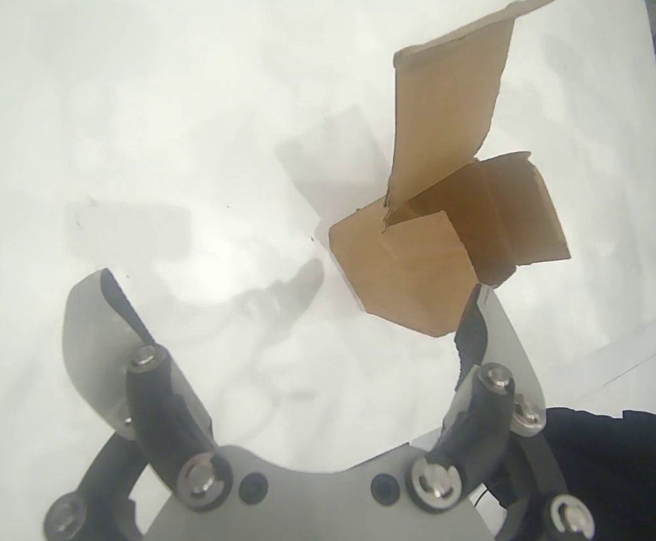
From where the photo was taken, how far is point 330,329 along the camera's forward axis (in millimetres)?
249

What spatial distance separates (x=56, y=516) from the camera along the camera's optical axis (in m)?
0.059

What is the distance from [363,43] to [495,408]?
0.910ft

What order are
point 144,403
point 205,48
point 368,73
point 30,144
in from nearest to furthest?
point 144,403 < point 30,144 < point 205,48 < point 368,73

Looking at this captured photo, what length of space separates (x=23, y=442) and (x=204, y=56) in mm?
278

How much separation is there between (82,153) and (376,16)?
245 mm

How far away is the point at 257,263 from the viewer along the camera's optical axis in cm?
22.6

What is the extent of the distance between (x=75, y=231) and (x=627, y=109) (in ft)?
2.000

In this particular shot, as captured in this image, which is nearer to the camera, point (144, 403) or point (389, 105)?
point (144, 403)

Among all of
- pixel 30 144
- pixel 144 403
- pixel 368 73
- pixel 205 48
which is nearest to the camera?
pixel 144 403

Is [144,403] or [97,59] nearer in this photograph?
[144,403]

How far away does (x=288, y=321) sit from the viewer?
236 mm

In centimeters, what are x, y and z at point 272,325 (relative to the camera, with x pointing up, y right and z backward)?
(-4.1, -4.2, -23.1)

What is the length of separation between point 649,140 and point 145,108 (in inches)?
23.89

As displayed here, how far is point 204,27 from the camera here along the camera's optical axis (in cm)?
20.5

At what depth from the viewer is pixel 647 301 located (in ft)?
1.376

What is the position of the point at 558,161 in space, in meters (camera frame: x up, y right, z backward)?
(0.119, 0.253, -0.334)

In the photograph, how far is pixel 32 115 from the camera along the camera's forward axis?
17.4 centimetres

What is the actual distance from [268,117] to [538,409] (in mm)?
229

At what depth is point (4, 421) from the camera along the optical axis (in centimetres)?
17.4

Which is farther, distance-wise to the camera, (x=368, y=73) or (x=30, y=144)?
(x=368, y=73)

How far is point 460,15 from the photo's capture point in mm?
279

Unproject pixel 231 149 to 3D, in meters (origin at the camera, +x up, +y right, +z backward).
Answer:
(0.085, -0.068, -0.216)
